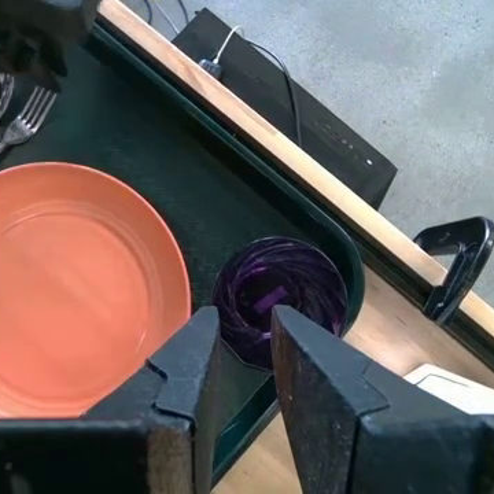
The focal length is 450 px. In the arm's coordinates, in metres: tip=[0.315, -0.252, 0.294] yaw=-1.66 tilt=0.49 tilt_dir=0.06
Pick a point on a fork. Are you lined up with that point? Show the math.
Fork: pixel (24, 128)
Going straight down, the gripper lands at: (245, 308)
Offset right in the picture ~ -0.210 m
Offset up in the picture ~ 0.169 m
Picture right, in the arm's axes = (cos(yaw), sin(yaw)) = (cos(-1.66), sin(-1.66)) = (-0.089, -0.996)
Picture up, in the arm's axes = (-sin(yaw), cos(yaw)) = (0.996, -0.089)
Move = offset right * picture right + offset up * picture up = -0.210 * (-0.089, -0.996) + 0.169 * (0.996, -0.089) = (0.187, 0.194) m
Goal = tip + move = (0.315, -0.252) + (0.187, 0.194) = (0.502, -0.058) m
Distance to move = sqrt(0.187**2 + 0.194**2) = 0.269 m
Lined up (within 0.02 m)? 0.269 >= 0.02, so no
